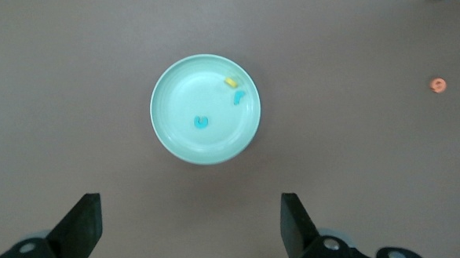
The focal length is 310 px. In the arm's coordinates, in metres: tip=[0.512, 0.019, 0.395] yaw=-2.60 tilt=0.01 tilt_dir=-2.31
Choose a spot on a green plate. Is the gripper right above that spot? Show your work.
Green plate: at (202, 122)
Going straight down, the gripper lands at: (203, 100)
Gap right in the picture ≈ -0.001 m
Gap up in the picture ≈ -0.041 m
Picture right, in the arm's axes = (cos(yaw), sin(yaw)) = (cos(-2.60), sin(-2.60)) = (-0.857, -0.516)
Picture up, in the arm's axes = (-sin(yaw), cos(yaw)) = (0.516, -0.857)
Move = gap right · picture right + gap up · picture up = -0.001 · (-0.857, -0.516) + (-0.041) · (0.516, -0.857) = (-0.020, 0.036) m
New position = tip + move = (0.512, 0.019) + (-0.020, 0.036) = (0.492, 0.055) m
Length of the move = √((-0.020)² + 0.036²) = 0.041 m
Lined up (within 0.02 m)? 0.041 ≥ 0.02, so no
